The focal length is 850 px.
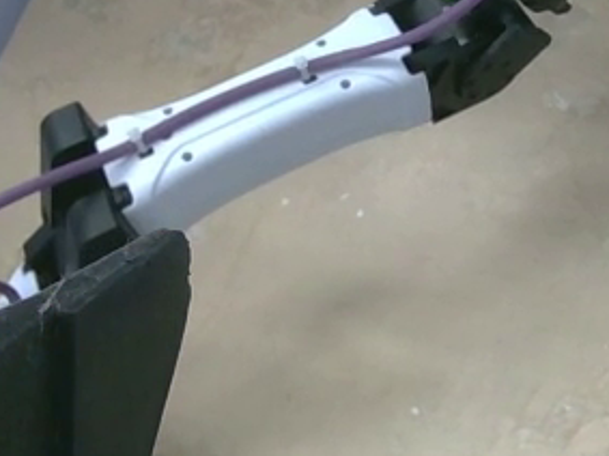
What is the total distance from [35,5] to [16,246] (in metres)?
0.28

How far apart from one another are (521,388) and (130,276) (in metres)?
0.50

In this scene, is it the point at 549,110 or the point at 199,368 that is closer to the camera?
the point at 549,110

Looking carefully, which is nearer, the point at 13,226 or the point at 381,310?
the point at 381,310

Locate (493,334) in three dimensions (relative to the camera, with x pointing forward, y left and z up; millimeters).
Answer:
(609, -138, -77)

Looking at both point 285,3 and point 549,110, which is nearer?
point 549,110

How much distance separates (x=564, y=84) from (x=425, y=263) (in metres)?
0.18

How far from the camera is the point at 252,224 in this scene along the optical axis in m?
0.74

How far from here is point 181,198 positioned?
1.573 feet

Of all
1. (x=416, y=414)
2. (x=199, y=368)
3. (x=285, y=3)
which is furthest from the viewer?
(x=285, y=3)

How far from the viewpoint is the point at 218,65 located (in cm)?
81.3

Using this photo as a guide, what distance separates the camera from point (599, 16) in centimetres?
65.0

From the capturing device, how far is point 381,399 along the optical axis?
633 mm

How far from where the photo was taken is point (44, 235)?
0.52 meters

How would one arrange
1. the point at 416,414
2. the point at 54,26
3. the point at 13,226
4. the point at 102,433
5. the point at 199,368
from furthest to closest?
the point at 54,26 > the point at 13,226 > the point at 199,368 > the point at 416,414 > the point at 102,433

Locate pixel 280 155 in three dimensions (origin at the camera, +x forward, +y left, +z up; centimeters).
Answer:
(47.9, 1.2, 4.1)

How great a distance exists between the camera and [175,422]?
70.8cm

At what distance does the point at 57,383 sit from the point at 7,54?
916 mm

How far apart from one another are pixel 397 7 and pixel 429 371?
277 millimetres

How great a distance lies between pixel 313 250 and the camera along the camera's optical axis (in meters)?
0.70

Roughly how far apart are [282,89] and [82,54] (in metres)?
0.50

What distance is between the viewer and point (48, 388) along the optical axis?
0.11 m

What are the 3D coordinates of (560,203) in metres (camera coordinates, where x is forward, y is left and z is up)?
(0.616, -0.192, 0.018)
